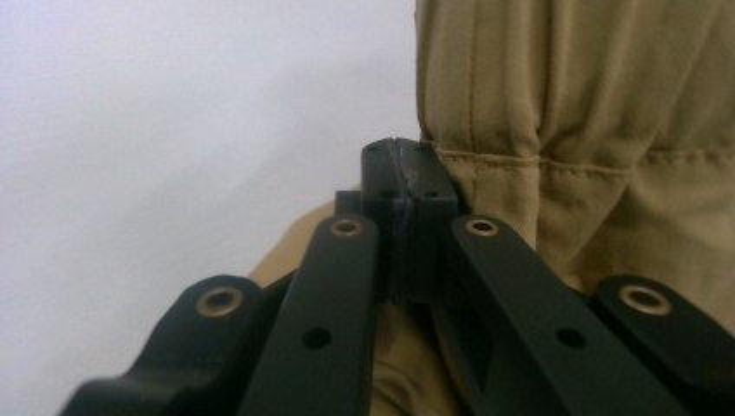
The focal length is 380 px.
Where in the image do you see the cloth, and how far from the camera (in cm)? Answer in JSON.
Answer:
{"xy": [562, 104], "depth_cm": 8.8}

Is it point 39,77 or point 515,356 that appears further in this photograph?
point 39,77

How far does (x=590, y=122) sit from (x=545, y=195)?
20 millimetres

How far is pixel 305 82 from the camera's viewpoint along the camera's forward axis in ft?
0.615

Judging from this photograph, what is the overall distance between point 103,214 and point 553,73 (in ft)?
0.493

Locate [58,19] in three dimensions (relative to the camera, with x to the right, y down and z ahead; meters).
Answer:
(-0.142, -0.086, 0.171)

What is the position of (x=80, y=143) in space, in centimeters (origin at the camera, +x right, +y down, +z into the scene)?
(-11.2, -2.6, 14.6)

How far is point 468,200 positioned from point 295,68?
0.131 m

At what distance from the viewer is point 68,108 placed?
0.497ft

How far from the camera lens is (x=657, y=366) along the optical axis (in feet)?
0.174

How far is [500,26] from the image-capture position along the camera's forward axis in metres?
0.089

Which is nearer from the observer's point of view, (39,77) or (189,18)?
(39,77)

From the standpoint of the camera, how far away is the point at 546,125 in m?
0.090

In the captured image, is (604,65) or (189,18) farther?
(189,18)

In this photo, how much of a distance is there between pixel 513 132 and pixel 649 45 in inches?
1.26

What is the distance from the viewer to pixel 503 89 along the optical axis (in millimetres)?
90

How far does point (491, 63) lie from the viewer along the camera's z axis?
9.1 cm

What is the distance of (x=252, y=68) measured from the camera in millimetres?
184
